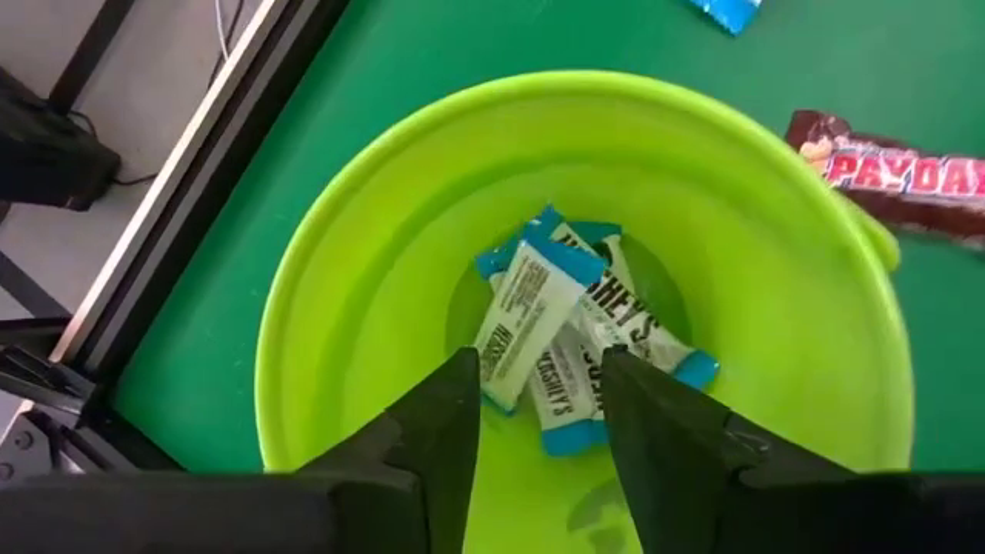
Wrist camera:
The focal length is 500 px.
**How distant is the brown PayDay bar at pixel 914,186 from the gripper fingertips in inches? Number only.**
6.7

